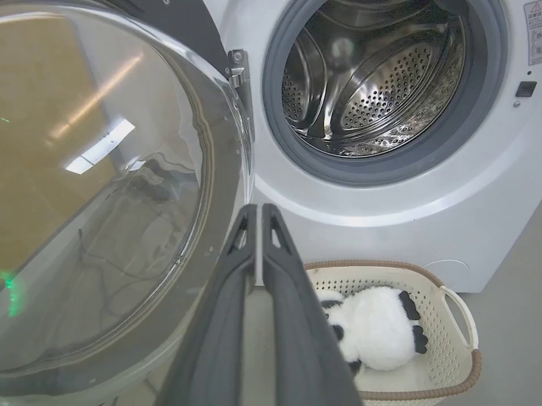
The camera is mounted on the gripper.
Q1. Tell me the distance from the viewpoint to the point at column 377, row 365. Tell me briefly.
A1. Measured from the camera, the point at column 377, row 365 is 501 mm away.

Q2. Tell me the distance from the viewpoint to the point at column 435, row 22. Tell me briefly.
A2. Measured from the camera, the point at column 435, row 22 is 608 mm away.

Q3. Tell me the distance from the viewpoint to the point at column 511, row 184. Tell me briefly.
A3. Measured from the camera, the point at column 511, row 184 is 459 mm away.

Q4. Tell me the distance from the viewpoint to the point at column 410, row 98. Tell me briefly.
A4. Measured from the camera, the point at column 410, row 98 is 716 mm away.

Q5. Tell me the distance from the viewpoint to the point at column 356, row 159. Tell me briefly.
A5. Measured from the camera, the point at column 356, row 159 is 509 mm away.

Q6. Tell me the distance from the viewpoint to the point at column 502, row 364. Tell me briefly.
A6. Measured from the camera, the point at column 502, row 364 is 548 mm away.

